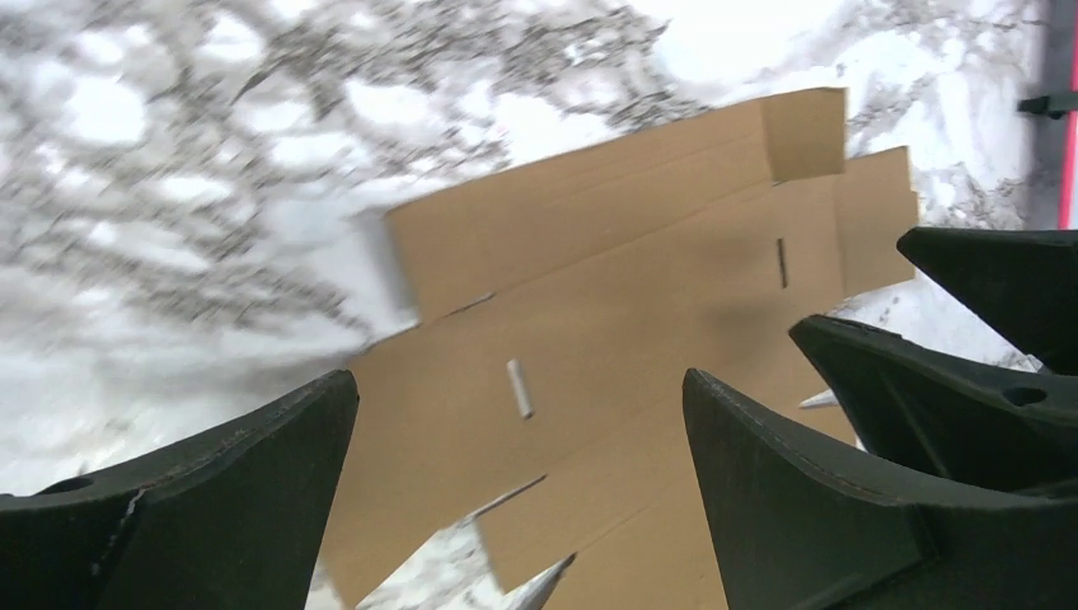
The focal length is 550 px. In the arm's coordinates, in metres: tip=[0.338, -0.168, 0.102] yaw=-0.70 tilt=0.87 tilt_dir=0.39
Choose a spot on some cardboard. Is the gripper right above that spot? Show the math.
Cardboard: at (623, 263)
Going straight down, the gripper lands at: (421, 333)
Offset right in the picture ≈ 0.101 m
Offset up in the picture ≈ 0.026 m
Picture right, in the arm's axes = (cos(yaw), sin(yaw)) = (cos(-0.70), sin(-0.70)) = (0.765, -0.644)
Picture up, in the arm's axes = (-sin(yaw), cos(yaw)) = (0.644, 0.765)
Move = offset right × picture right + offset up × picture up = 0.101 × (0.765, -0.644) + 0.026 × (0.644, 0.765) = (0.094, -0.045) m
Target = tip + move = (0.338, -0.168) + (0.094, -0.045) = (0.432, -0.213) m
Distance to move = √(0.094² + (-0.045)²) = 0.104 m
Lined up (within 0.02 m)? 0.104 ≥ 0.02, so no
